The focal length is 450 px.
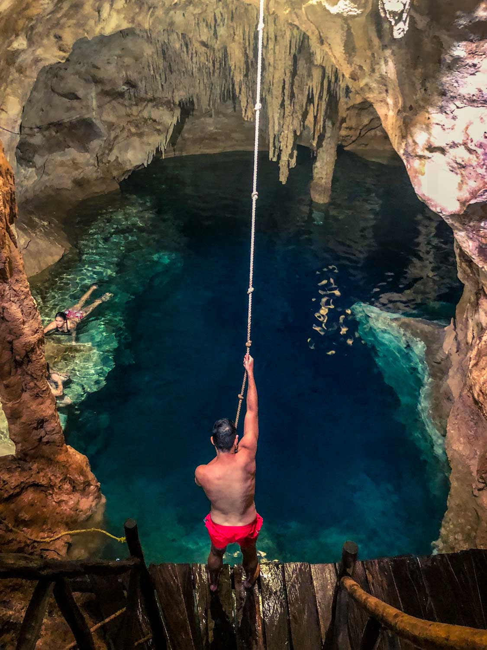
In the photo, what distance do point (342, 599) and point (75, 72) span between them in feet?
38.1

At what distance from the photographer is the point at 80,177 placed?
1158 centimetres

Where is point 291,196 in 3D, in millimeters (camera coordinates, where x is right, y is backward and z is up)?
(1339, -12578, 3576)

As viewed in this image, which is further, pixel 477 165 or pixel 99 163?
pixel 99 163

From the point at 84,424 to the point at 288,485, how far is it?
113 inches

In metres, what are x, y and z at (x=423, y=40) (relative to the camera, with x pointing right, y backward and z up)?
(1.60, -4.00, 2.52)

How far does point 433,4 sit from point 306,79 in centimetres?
526

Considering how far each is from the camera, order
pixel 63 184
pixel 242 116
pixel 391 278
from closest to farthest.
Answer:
pixel 391 278 → pixel 63 184 → pixel 242 116

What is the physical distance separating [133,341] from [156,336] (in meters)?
0.39

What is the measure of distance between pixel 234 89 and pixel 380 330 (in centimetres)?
903

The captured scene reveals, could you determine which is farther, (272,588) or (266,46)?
(266,46)

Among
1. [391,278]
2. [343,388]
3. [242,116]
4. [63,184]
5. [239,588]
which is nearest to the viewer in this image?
[239,588]

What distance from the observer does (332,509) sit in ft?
17.3

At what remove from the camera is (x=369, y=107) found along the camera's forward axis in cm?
1328

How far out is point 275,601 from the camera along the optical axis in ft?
10.7

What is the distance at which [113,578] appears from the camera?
2.96 meters

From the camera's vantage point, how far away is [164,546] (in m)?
4.84

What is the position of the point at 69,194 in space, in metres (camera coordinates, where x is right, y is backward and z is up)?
(-4.36, -11.31, 3.27)

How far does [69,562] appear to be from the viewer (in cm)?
193

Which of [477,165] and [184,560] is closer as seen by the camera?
[477,165]

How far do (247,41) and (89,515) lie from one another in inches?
323

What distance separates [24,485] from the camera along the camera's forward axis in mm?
4172

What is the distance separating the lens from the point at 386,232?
36.4 feet
